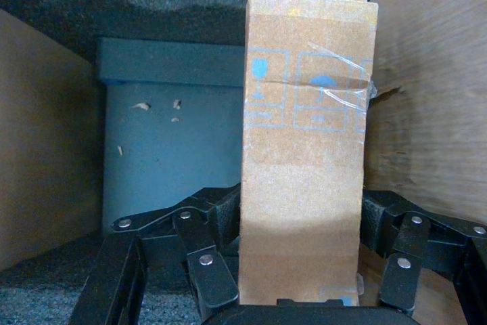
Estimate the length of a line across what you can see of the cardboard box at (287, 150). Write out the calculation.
True size: about 5.0 cm
Opposite edges: (242, 149), (363, 154)
Apparent size = sqrt((363 - 242)^2 + (154 - 149)^2) = 121 px
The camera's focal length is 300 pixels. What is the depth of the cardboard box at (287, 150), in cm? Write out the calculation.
Distance from the camera = focal length * true size / apparent size = 300 * 5.0 / 121 = 12.4 cm
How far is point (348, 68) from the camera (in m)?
0.118
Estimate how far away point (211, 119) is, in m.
0.316
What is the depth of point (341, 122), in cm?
12.0
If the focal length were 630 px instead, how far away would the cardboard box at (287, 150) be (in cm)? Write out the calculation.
Distance from the camera = focal length * true size / apparent size = 630 * 5.0 / 121 = 26.0 cm
